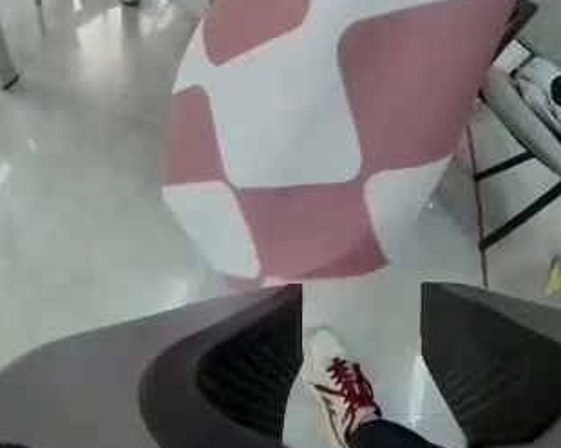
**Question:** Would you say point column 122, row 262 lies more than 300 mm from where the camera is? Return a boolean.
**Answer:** True

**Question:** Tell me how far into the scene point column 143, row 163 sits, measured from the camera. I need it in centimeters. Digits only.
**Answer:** 64.8

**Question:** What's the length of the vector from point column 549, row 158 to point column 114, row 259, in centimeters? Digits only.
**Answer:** 93.3

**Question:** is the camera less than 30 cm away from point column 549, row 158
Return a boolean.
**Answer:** False

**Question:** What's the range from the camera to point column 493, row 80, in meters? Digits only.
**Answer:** 0.432

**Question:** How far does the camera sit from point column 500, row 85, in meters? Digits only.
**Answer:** 0.433

